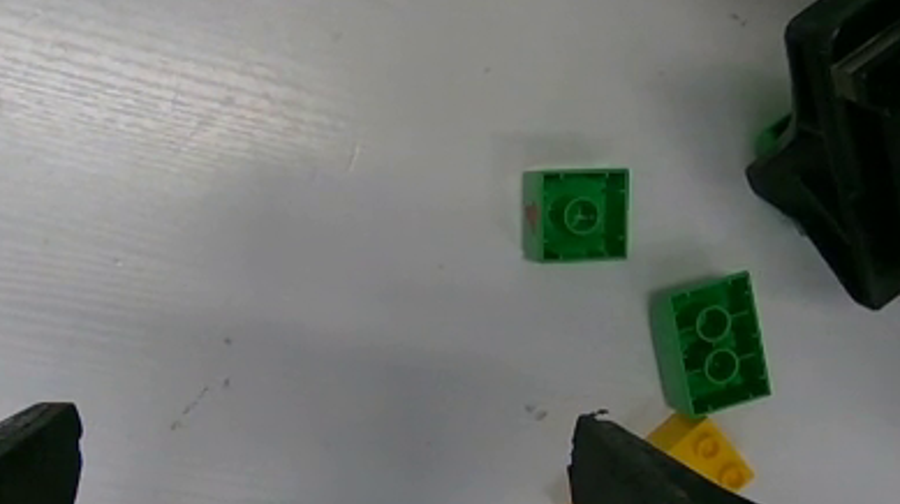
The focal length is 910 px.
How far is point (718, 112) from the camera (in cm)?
33.3
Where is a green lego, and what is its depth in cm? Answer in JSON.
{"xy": [709, 334], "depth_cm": 32.7}
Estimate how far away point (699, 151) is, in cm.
33.4
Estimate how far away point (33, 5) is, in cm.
30.1
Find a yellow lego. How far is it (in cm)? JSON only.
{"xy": [688, 438], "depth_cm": 33.3}
